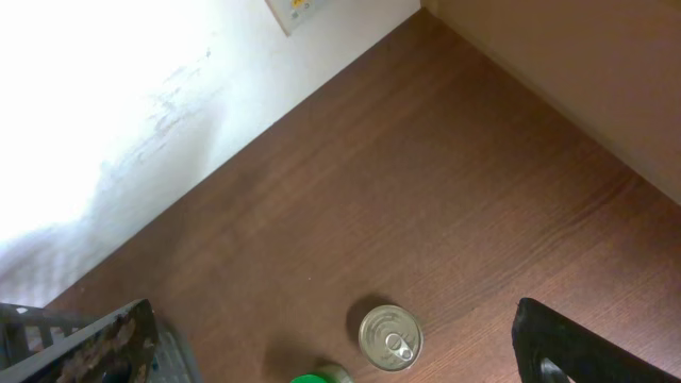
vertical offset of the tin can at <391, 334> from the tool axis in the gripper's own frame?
257 millimetres down
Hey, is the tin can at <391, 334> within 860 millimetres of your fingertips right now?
yes
